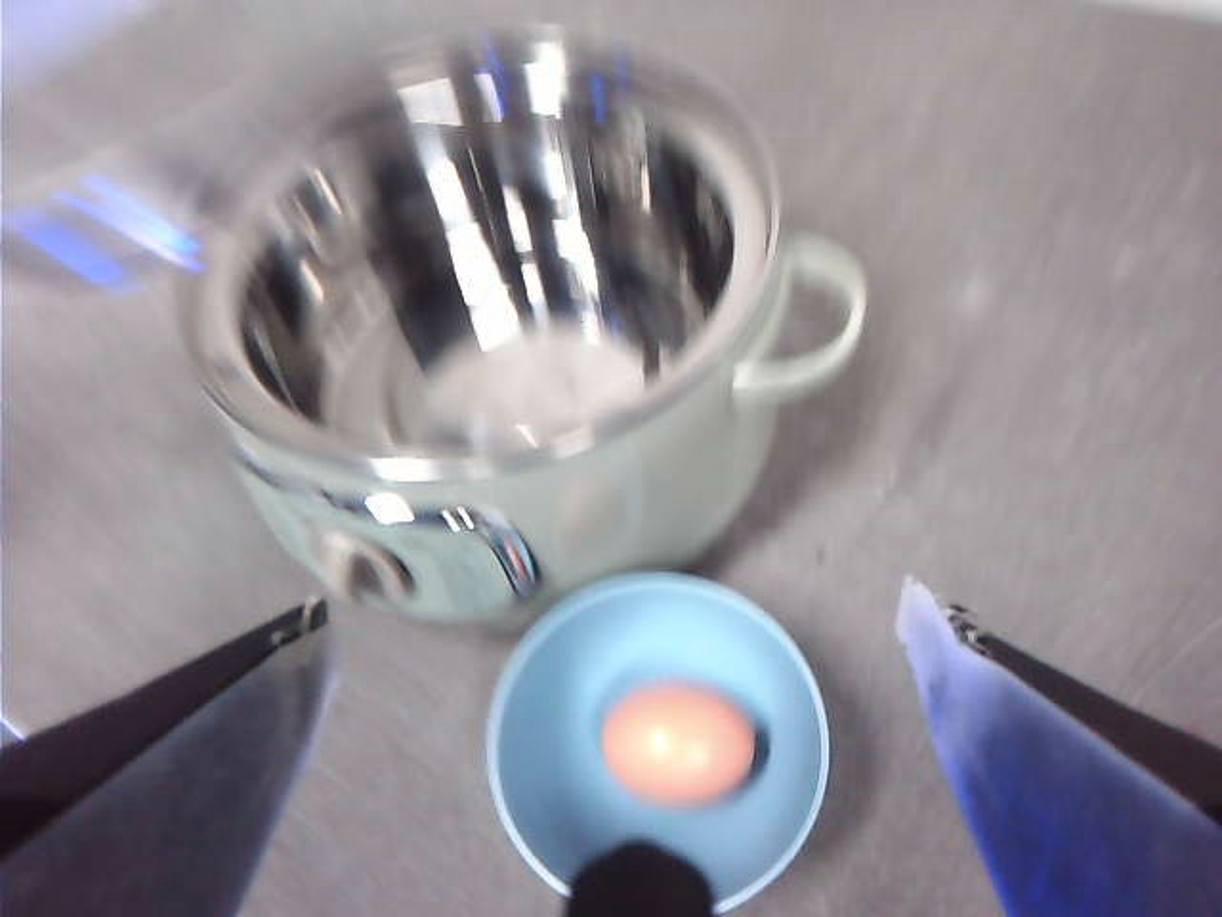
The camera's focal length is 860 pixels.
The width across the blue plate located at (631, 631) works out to 121 mm.
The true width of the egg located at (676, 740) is 58 mm.
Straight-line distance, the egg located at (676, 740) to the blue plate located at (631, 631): 50 mm.
